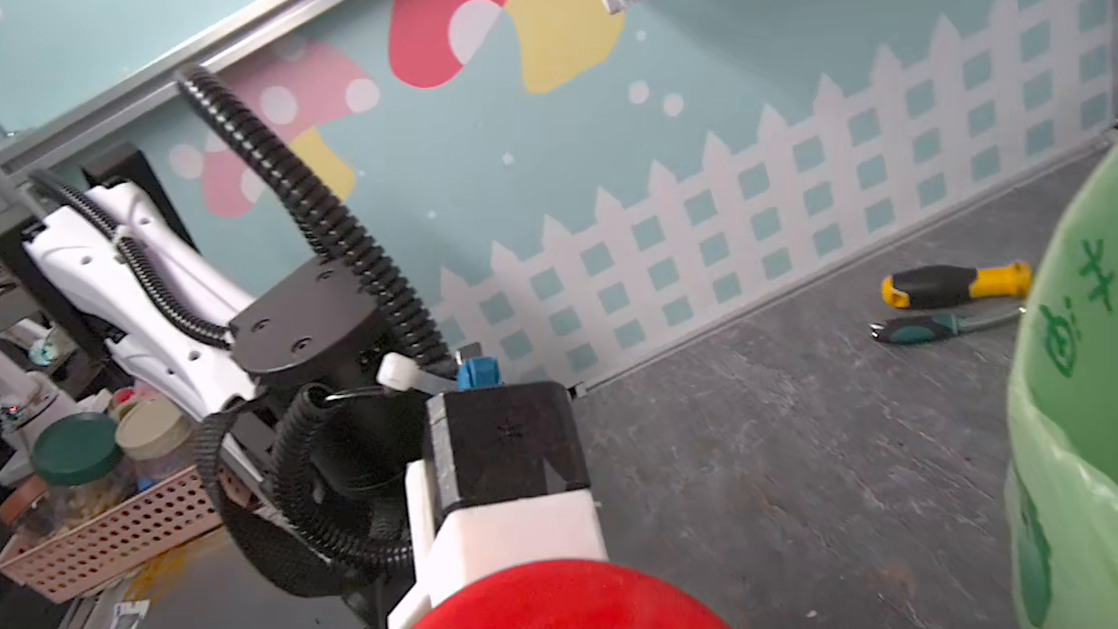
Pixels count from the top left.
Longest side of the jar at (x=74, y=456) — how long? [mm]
106 mm
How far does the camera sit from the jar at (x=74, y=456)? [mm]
709 mm
